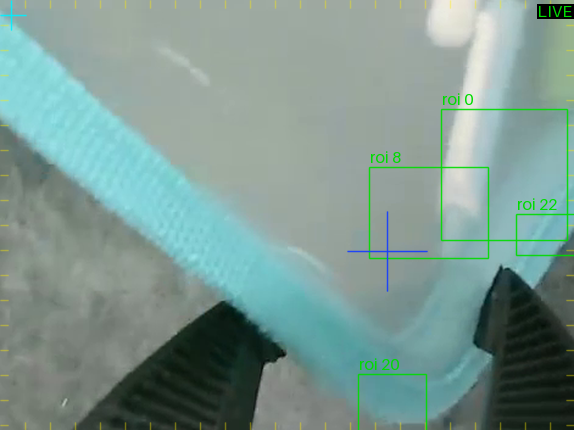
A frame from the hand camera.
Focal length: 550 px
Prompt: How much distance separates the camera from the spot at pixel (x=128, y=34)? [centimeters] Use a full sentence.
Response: The camera sees the spot at pixel (x=128, y=34) at a depth of 15.9cm.

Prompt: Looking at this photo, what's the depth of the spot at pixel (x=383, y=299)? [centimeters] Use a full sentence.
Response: The camera depth at the spot at pixel (x=383, y=299) is 15.8cm.

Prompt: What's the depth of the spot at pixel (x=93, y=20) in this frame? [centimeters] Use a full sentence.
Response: The spot at pixel (x=93, y=20) sits 15.7cm from the camera.

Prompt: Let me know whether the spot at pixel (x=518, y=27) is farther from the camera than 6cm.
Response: Yes

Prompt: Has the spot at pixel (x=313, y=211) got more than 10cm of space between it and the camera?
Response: Yes

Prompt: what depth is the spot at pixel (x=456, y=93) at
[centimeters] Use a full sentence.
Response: The camera sees the spot at pixel (x=456, y=93) at a depth of 15.6cm.

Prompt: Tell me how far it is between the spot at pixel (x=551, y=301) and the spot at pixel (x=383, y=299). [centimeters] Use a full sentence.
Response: The spot at pixel (x=383, y=299) lies at a distance from the spot at pixel (x=551, y=301) of about 6.0cm.

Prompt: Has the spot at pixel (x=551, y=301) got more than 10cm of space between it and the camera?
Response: Yes

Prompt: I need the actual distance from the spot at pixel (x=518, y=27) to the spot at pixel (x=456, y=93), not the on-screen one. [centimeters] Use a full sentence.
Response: A straight line from the spot at pixel (x=518, y=27) to the spot at pixel (x=456, y=93) would be 2.6cm long.

